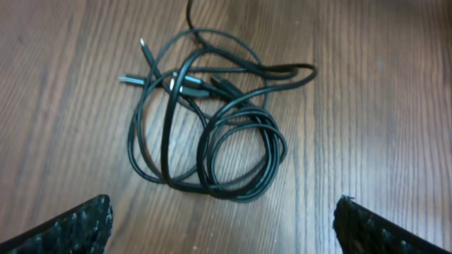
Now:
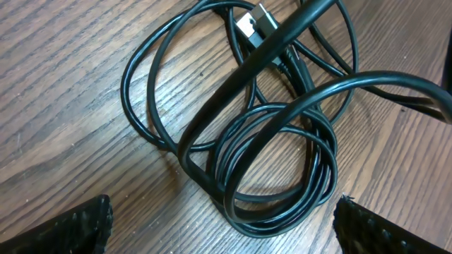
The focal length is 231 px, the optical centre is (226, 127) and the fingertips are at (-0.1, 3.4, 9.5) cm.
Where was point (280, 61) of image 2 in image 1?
[208, 92]
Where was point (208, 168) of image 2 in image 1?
[201, 180]
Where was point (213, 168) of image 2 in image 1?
[203, 178]
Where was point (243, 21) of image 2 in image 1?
[172, 83]
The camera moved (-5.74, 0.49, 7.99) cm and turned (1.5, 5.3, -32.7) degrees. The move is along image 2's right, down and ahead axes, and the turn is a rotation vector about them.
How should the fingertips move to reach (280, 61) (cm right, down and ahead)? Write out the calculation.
Match in image 1: (208, 92)
Lens distortion: small
With the camera's turn undone = (208, 92) rotated by (-1.5, -5.3, 32.7) degrees = (208, 87)
Disparity in x = 208 - 280 = -72 px
Pixels from centre = 208 - 226 = -18 px
Depth = (focal length * move right - pixels from centre * move ahead) / disparity = (231 * (-5.74) - (-18) * 7.99) / (-72) = (-1325.94 - (-143.82)) / (-72) = -1182.12 / (-72) = 16.4 cm
Right of the camera = (x - centre x) * depth / focal length = (280 - 226) * 16.4 / 231 = 3.8 cm
Down from the camera = (y - centre y) * depth / focal length = (61 - 127) * 16.4 / 231 = -4.7 cm
From the fingertips = (right, down, depth) - fingertips = (3.8, -4.7, 16.4) - (-0.1, 3.4, 9.5) = (3.9, -8.1, 6.9) cm
Between the fingers? no
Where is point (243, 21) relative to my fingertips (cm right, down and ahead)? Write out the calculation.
Match in image 1: (172, 83)
Lens distortion: small
With the camera's turn undone = (172, 83) rotated by (-1.5, -5.3, 32.7) degrees = (182, 60)
Disparity in x = 182 - 243 = -61 px
Pixels from centre = 182 - 226 = -44 px
Depth = (focal length * move right - pixels from centre * move ahead) / disparity = (231 * (-5.74) - (-44) * 7.99) / (-61) = (-1325.94 - (-351.56)) / (-61) = -974.38 / (-61) = 16.0 cm
Right of the camera = (x - centre x) * depth / focal length = (243 - 226) * 16.0 / 231 = 1.2 cm
Down from the camera = (y - centre y) * depth / focal length = (21 - 127) * 16.0 / 231 = -7.3 cm
From the fingertips = (right, down, depth) - fingertips = (1.2, -7.3, 16.0) - (-0.1, 3.4, 9.5) = (1.3, -10.7, 6.5) cm
Between the fingers? no
